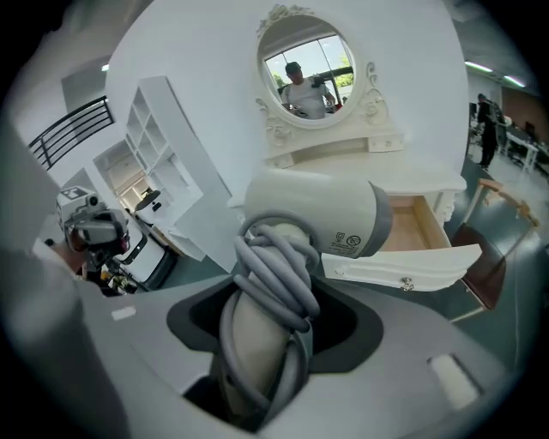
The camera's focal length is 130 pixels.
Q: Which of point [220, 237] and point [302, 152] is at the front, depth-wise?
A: point [302, 152]
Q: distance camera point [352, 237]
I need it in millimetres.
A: 102 mm
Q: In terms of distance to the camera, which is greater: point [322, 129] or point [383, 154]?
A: point [322, 129]
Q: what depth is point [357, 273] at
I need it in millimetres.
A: 271 mm
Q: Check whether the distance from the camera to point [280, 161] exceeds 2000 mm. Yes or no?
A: no
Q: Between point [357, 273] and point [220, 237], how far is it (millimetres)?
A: 1192 mm
